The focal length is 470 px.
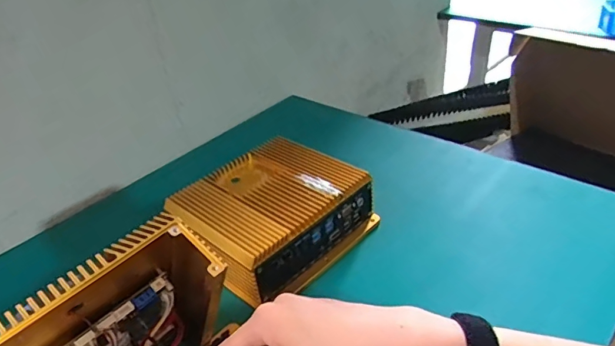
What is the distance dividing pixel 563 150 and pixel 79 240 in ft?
2.945

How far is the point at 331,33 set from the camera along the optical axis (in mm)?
976

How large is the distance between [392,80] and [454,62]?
12.92 inches

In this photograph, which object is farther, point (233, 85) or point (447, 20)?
point (447, 20)

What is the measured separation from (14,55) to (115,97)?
5.08 inches

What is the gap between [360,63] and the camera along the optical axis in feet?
3.410

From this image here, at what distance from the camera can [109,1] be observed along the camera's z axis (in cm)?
59.7

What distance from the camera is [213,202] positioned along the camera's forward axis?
51.7 cm

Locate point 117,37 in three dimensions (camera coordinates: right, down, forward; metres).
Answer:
(-0.249, -0.177, 0.620)

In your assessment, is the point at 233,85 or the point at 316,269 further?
the point at 233,85

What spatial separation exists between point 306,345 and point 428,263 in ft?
1.510

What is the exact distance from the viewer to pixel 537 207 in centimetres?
59.9

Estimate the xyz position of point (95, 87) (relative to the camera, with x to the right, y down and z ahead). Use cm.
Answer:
(-27.4, -11.0, 61.1)

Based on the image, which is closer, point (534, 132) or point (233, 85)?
point (233, 85)

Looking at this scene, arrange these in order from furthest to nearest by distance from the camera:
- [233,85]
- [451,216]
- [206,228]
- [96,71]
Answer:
[233,85] > [451,216] > [96,71] > [206,228]

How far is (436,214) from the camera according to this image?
0.690 m

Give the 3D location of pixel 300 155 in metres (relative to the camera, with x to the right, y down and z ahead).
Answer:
(-0.009, -0.022, 0.585)

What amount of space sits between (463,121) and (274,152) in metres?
0.592

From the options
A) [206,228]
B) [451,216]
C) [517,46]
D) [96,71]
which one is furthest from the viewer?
[517,46]

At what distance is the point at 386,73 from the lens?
109.7 cm

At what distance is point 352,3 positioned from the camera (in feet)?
3.166

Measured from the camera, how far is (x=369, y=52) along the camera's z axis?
103.9 centimetres

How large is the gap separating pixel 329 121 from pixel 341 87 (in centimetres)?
28.9
